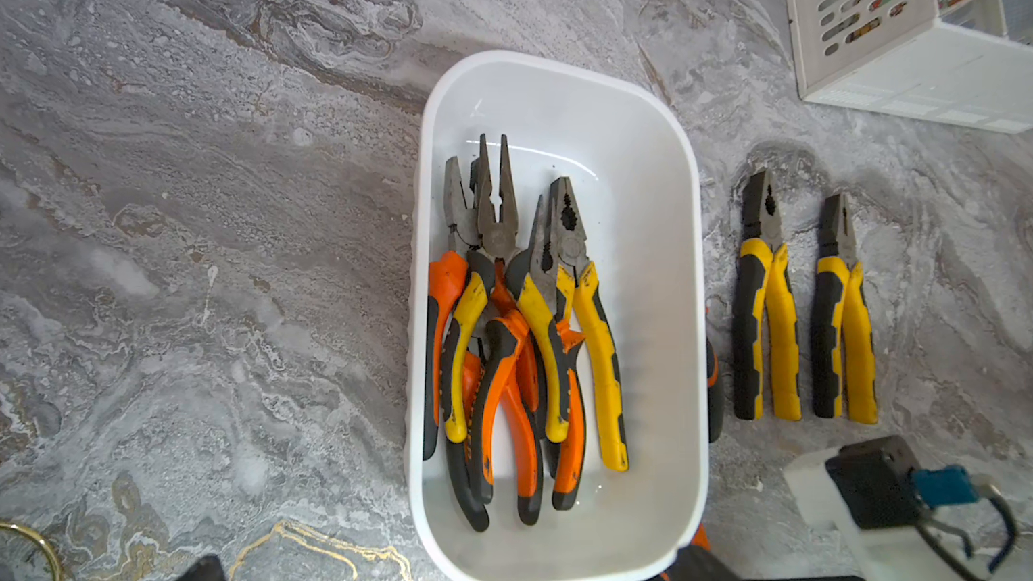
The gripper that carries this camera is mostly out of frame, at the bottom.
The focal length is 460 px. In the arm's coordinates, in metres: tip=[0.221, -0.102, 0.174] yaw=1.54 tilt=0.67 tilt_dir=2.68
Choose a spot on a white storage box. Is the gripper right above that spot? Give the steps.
White storage box: at (586, 128)
Spot straight below the gripper: (358, 449)
Gap right in the picture: about 0.129 m
Gap up in the picture: about 0.175 m
Picture right, in the arm's axes = (cos(yaw), sin(yaw)) = (cos(1.54), sin(1.54)) = (0.031, 1.000)
Picture up, in the arm's axes = (-sin(yaw), cos(yaw)) = (-1.000, 0.031)
Move = gap right * picture right + gap up * picture up = 0.129 * (0.031, 1.000) + 0.175 * (-1.000, 0.031) = (-0.171, 0.134) m
New position = tip + move = (0.221, -0.102) + (-0.171, 0.134) = (0.050, 0.032) m
Distance to move = sqrt((-0.171)^2 + 0.134^2) = 0.217 m
Lined up (within 0.02 m)? 0.217 >= 0.02, so no
